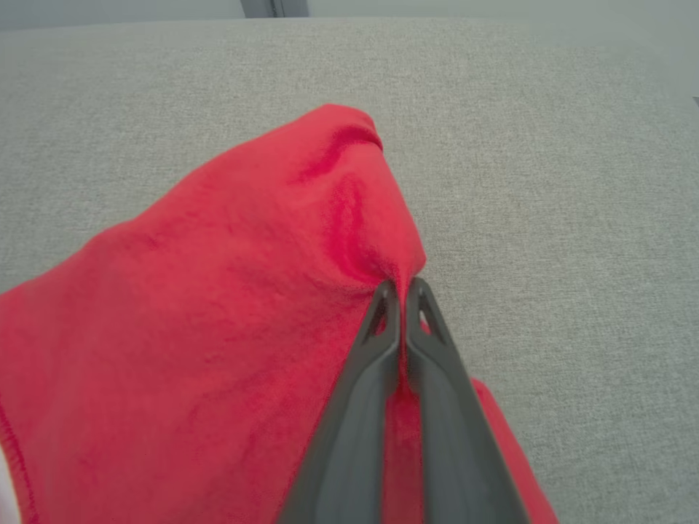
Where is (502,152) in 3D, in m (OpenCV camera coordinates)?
(0.104, -0.075, 0.235)

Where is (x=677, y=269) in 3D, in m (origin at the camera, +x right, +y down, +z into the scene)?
(0.200, 0.005, 0.196)

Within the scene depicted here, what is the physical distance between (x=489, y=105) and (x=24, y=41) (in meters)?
0.394

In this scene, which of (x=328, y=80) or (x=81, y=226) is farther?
(x=328, y=80)

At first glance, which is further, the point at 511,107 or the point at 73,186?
the point at 511,107

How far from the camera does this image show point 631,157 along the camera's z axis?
235 millimetres

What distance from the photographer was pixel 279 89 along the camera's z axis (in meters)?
0.266

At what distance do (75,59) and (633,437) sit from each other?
0.457 m

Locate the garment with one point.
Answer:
(200, 328)

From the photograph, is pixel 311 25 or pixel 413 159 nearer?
pixel 413 159

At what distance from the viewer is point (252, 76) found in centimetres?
27.5

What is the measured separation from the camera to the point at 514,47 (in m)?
0.293

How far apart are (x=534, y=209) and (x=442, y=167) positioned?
0.065 meters

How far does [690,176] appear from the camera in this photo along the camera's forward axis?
0.230 metres

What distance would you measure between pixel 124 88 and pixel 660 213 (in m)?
0.385

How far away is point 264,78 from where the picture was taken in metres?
0.273

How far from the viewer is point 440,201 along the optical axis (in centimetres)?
21.9

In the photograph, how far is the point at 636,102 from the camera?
0.864 feet
